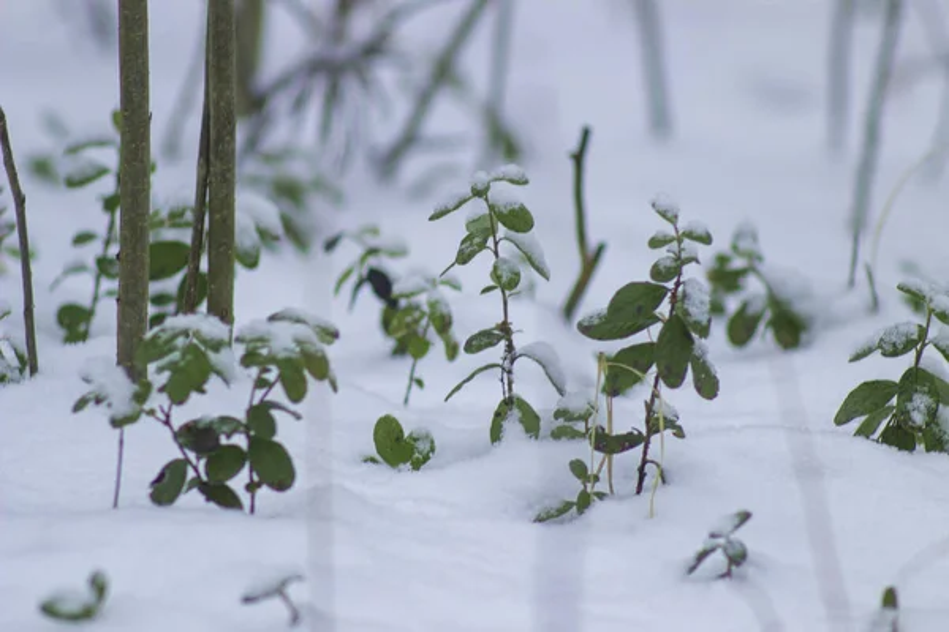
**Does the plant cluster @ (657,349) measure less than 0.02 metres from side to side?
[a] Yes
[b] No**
[b]

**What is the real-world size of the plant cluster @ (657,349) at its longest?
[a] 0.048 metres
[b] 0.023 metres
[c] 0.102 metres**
[c]

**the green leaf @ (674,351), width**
0.013 metres.

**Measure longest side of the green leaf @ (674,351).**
0.027 metres.

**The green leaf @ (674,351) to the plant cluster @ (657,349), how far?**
0.006 metres.

